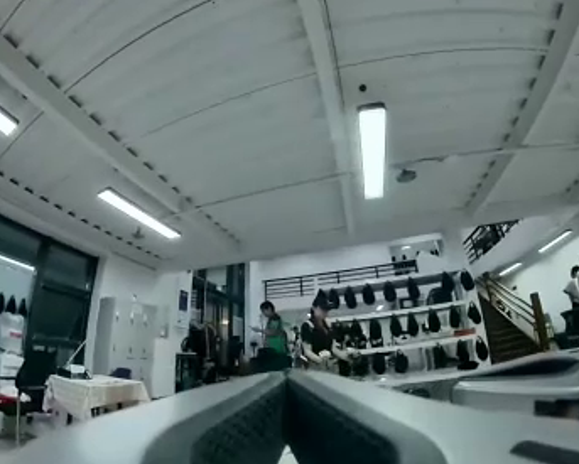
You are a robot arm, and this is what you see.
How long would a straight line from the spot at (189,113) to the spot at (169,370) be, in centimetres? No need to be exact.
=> About 410 centimetres
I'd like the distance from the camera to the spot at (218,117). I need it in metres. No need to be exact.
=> About 2.01 metres
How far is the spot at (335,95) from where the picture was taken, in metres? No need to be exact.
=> About 1.69 metres
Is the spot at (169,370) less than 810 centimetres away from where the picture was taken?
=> Yep
